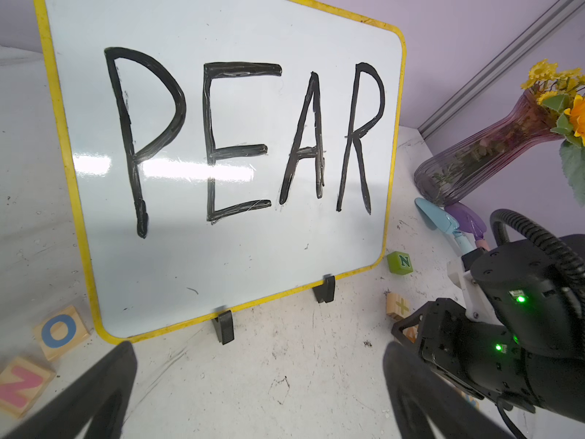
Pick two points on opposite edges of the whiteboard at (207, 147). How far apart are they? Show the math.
Actual size ≈ 35.0 cm
Edge pixels: (67, 173), (398, 113)
Size in the image = √((398 - 67)² + (173 - 113)²) = 336 px
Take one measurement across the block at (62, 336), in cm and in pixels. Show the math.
Actual size ≈ 3.1 cm
Edge pixels: (50, 316), (70, 349)
Size in the image = √((70 - 50)² + (349 - 316)²) = 39 px
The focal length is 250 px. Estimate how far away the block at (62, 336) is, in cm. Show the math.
Distance from the camera = focal length × actual size / size in the image = 250 × 3.1 / 39 = 19.9 cm
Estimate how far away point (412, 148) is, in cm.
62.7
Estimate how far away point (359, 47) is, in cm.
26.7
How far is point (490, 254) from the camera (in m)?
0.211
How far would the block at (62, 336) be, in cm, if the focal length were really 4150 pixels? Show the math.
Distance from the camera = focal length × actual size / size in the image = 4150 × 3.1 / 39 = 329.9 cm
